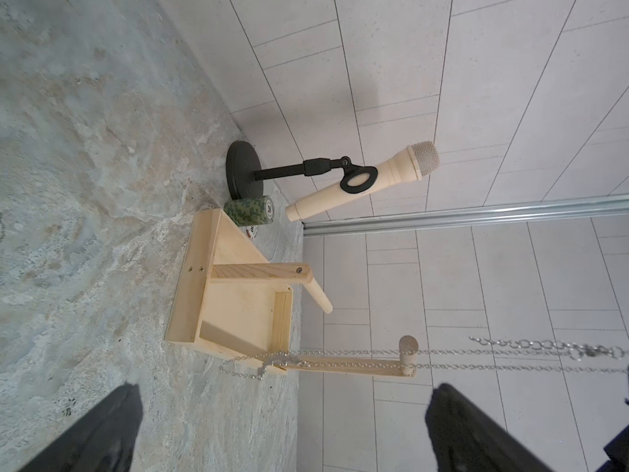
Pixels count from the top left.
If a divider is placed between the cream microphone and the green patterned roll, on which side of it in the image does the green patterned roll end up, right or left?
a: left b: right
a

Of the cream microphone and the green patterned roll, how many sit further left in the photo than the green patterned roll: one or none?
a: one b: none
b

